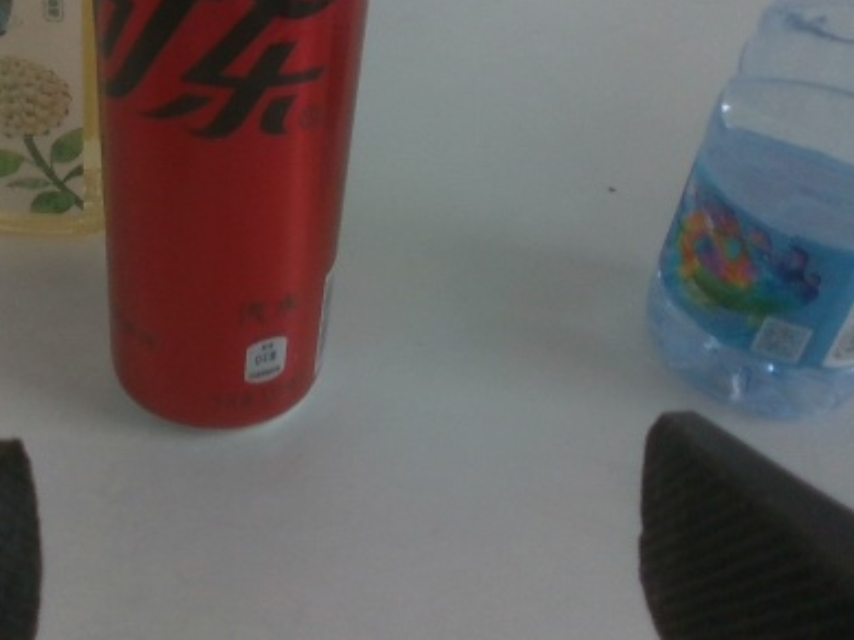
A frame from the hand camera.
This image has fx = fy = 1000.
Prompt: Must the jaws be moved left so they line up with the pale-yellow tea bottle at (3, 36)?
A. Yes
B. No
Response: A

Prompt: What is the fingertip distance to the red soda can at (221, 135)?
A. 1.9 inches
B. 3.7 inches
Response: B

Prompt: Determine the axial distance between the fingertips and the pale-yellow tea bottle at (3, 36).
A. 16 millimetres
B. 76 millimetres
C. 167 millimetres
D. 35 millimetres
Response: C

